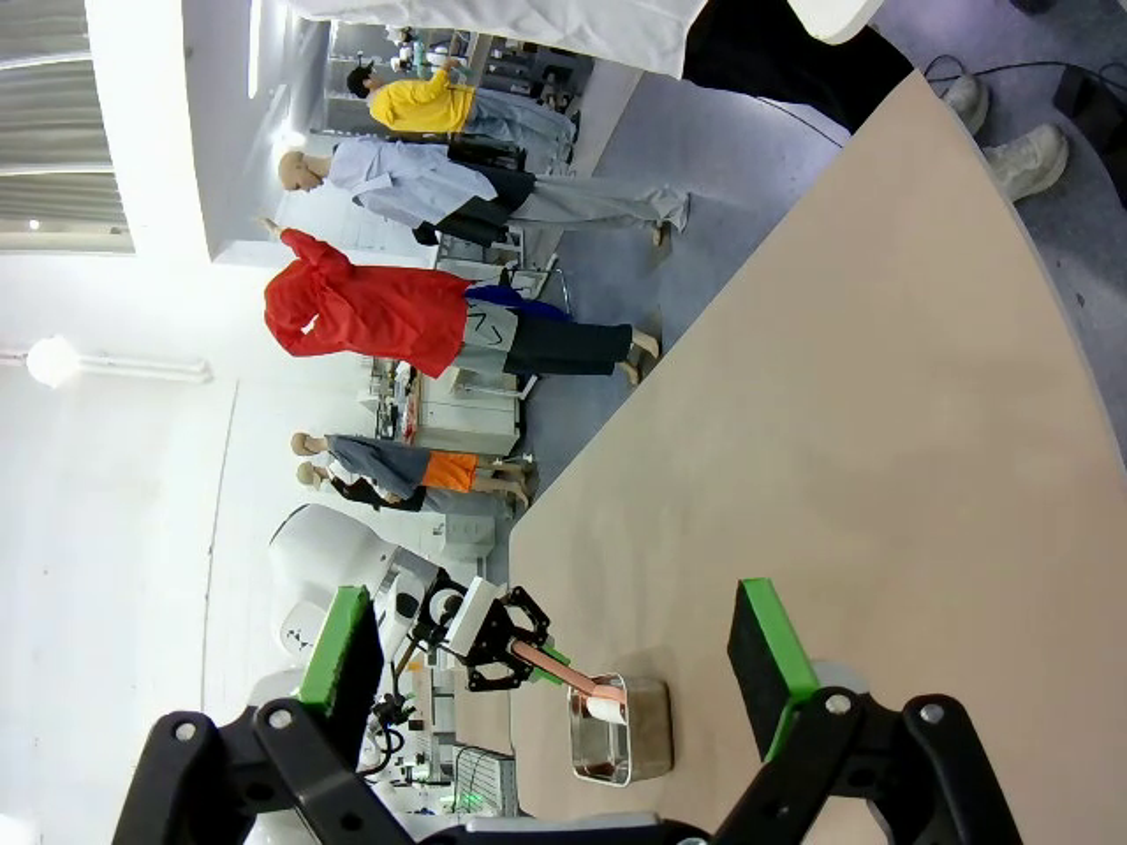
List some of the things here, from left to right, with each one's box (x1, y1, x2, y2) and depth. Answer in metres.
mannequin: [262, 220, 660, 386]; 2.544 m
red jacket: [264, 229, 468, 377]; 2.407 m
mannequin: [291, 431, 530, 507]; 4.541 m
mannequin: [298, 461, 428, 512]; 4.638 m
white cabinet: [412, 368, 519, 456]; 4.686 m
metal container: [567, 674, 673, 787]; 0.745 m
white sneaker: [942, 76, 990, 136]; 1.074 m
white sneaker: [983, 123, 1069, 202]; 0.938 m

